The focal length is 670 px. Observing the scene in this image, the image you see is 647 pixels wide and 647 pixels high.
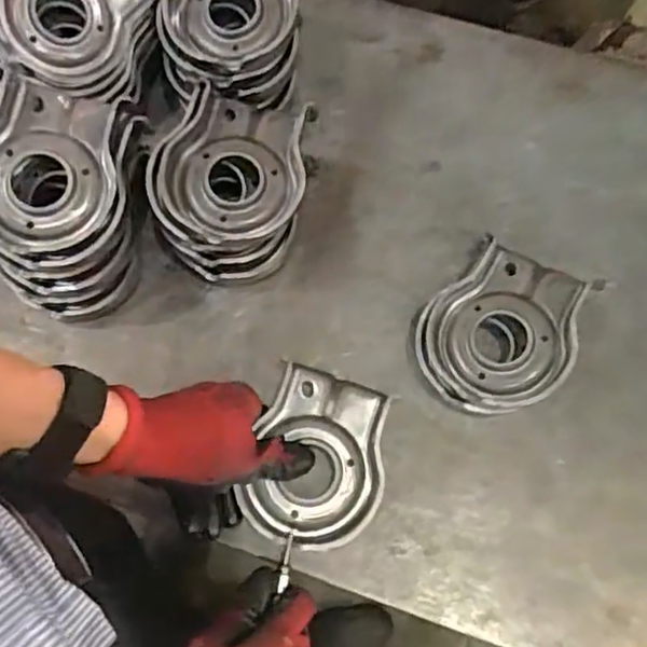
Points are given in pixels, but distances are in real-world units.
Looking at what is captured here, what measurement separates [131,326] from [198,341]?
55 millimetres

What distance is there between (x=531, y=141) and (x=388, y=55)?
0.153 metres

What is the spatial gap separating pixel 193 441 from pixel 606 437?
0.973 feet

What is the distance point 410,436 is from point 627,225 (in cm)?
25.7

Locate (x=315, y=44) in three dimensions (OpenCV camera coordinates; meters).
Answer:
(-0.007, -0.254, 0.606)

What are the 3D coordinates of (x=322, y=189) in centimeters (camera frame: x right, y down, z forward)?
(0.0, -11.3, 56.1)

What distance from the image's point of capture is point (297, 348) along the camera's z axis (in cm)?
52.3

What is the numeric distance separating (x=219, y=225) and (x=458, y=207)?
7.94 inches

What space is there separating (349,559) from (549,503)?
0.147m

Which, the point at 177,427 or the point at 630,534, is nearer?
the point at 177,427

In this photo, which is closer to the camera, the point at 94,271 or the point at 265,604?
the point at 265,604

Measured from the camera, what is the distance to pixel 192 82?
0.538 meters

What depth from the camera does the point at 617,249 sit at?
54.9 cm

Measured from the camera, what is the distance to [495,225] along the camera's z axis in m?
0.549

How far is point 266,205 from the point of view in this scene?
0.493m

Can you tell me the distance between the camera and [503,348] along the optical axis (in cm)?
52.1

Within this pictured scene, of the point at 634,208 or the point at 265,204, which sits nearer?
the point at 265,204

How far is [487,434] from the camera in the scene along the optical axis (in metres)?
0.495

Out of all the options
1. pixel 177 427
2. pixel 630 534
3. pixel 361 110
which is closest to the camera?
pixel 177 427

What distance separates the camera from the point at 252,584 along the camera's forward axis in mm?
437

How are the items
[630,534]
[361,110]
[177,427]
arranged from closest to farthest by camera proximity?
[177,427]
[630,534]
[361,110]

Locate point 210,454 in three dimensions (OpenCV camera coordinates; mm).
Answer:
(-69, 81, 409)

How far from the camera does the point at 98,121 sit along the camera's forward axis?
0.487 meters
